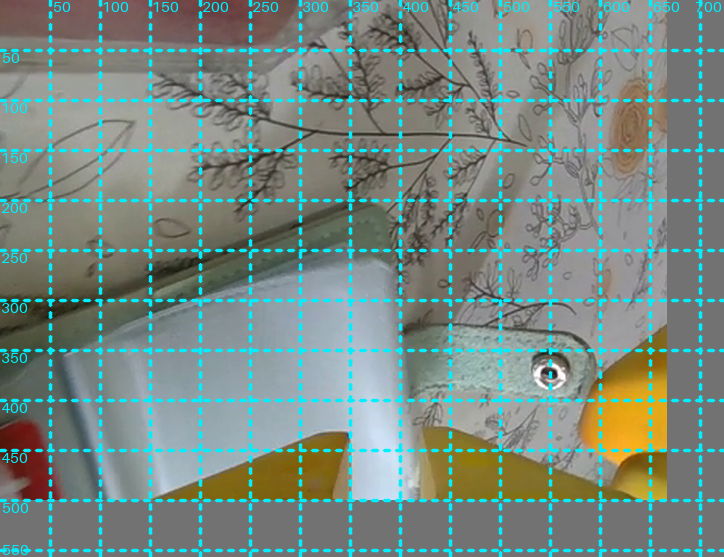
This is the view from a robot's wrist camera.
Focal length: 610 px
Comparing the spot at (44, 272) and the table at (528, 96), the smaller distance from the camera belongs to the spot at (44, 272).
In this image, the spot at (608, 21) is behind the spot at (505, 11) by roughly 4.0 centimeters.
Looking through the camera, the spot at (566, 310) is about 23.2 centimeters away.
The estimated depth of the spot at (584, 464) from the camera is 28.1 centimeters.
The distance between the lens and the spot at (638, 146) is 24.5 centimeters.
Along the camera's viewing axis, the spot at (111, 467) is 10.8 centimeters out.
